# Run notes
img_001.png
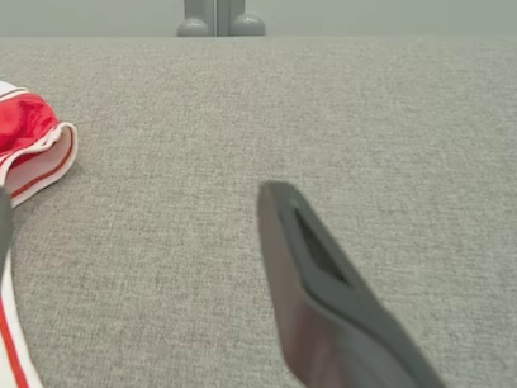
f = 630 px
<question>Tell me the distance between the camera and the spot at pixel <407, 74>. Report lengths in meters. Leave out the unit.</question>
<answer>0.373</answer>
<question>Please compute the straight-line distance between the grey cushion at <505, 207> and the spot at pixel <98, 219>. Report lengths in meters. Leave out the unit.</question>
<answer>0.164</answer>
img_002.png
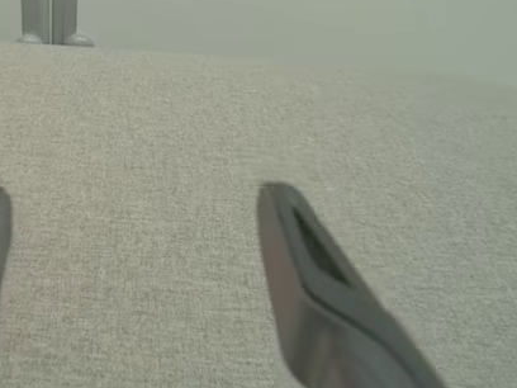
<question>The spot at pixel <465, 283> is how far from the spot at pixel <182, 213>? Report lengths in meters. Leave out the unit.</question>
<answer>0.133</answer>
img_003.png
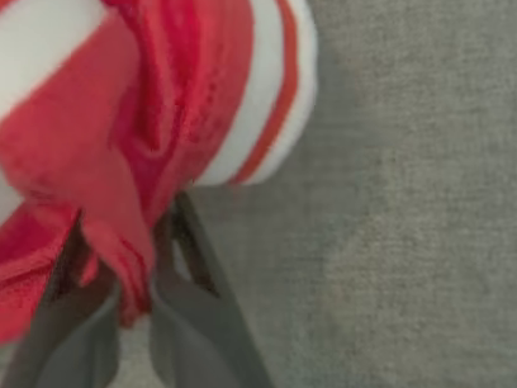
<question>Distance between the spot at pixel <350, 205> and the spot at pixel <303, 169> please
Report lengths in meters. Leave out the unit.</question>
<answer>0.013</answer>
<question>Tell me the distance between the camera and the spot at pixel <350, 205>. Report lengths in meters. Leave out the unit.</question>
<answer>0.145</answer>
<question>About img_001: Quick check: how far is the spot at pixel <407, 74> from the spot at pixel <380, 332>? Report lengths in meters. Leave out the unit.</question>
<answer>0.308</answer>
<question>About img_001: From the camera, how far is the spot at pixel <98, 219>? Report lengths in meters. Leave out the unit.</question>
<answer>0.254</answer>
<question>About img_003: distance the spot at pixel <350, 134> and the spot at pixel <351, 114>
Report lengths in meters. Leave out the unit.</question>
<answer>0.004</answer>
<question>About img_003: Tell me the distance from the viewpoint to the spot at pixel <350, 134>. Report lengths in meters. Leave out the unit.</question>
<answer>0.149</answer>
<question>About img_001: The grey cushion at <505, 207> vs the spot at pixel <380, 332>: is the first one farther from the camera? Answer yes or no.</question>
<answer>Yes</answer>
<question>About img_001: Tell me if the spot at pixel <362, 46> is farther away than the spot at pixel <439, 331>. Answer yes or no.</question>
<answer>Yes</answer>
